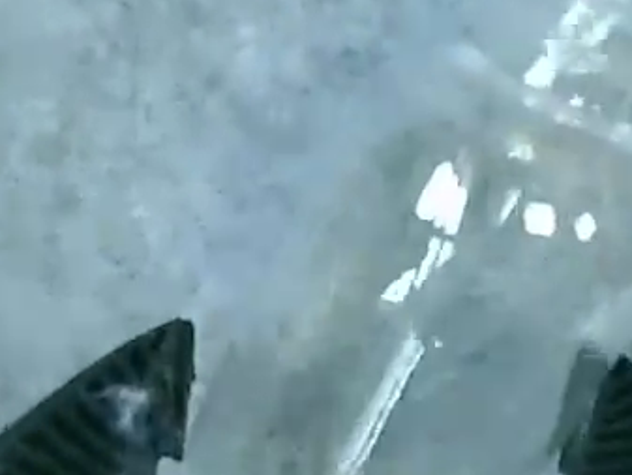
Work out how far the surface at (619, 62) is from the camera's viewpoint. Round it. About 11 cm
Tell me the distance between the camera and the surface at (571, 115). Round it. About 12 cm
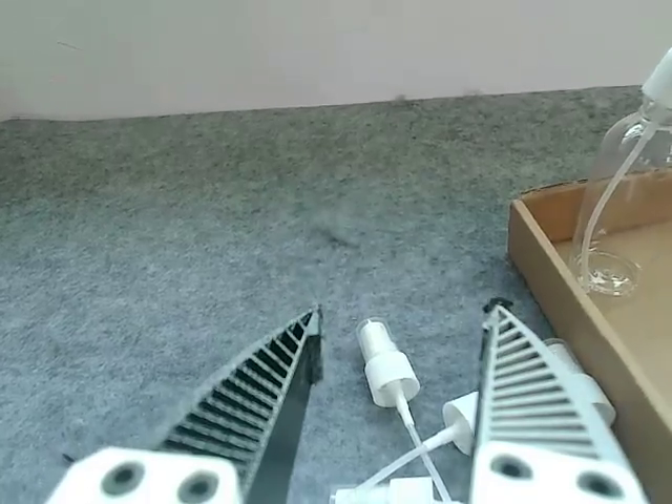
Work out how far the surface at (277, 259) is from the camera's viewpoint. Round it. About 31 cm
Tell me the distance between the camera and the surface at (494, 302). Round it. About 26 cm
